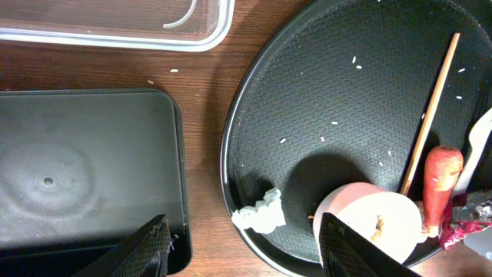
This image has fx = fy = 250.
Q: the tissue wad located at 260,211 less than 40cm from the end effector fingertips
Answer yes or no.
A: Yes.
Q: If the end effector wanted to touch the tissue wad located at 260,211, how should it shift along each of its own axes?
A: Right: 1.5cm / down: 10.8cm / forward: 12.7cm.
